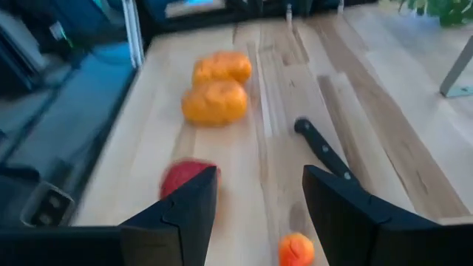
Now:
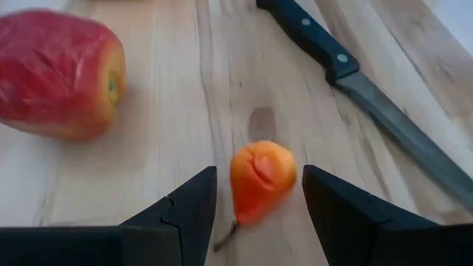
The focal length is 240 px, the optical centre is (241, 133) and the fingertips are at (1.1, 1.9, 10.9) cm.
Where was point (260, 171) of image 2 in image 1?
[294, 251]
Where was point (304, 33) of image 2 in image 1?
[323, 156]
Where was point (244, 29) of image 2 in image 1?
[287, 148]
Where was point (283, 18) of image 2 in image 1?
[311, 143]
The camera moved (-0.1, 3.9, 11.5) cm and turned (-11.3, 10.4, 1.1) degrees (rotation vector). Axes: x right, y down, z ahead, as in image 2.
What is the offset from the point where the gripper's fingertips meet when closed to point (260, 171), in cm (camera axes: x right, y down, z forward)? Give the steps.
In image 1: (294, 251)
Lens distortion: small
Without the rotation = (294, 251) rotated by (11.3, -10.4, -1.1) degrees = (249, 194)
Parallax in y = 194 - 171 = 23 px
Pixels from centre = 194 - 133 = 61 px
Depth = (focal length × move down - pixels from centre × move ahead) / parallax = (240 × 3.9 - 61 × 11.5) / 23 = (936 - 701.5) / 23 = 234.5 / 23 = 10.2 cm
Right of the camera = (x - centre x) × depth / focal length = (260 - 241) × 10.2 / 240 = 0.8 cm
Down from the camera = (y - centre y) × depth / focal length = (171 - 133) × 10.2 / 240 = 1.6 cm
Offset = (right, down, depth) - fingertips = (0.8, 1.6, 10.2) - (1.1, 1.9, 10.9) = (-0.3, -0.3, -0.7) cm
Between the fingers? yes
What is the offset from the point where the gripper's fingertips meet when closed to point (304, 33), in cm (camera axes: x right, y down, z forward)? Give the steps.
In image 1: (323, 156)
Lens distortion: small
Without the rotation = (323, 156) rotated by (11.3, -10.4, -1.1) degrees = (277, 107)
Parallax in y = 107 - 33 = 74 px
Pixels from centre = 107 - 133 = -26 px
Depth = (focal length × move down - pixels from centre × move ahead) / parallax = (240 × 3.9 - (-26) × 11.5) / 74 = (936 - (-299)) / 74 = 1235 / 74 = 16.7 cm
Right of the camera = (x - centre x) × depth / focal length = (304 - 241) × 16.7 / 240 = 4.4 cm
Down from the camera = (y - centre y) × depth / focal length = (33 - 133) × 16.7 / 240 = -7.0 cm
Offset = (right, down, depth) - fingertips = (4.4, -7.0, 16.7) - (1.1, 1.9, 10.9) = (3.3, -8.9, 5.8) cm
Between the fingers? no
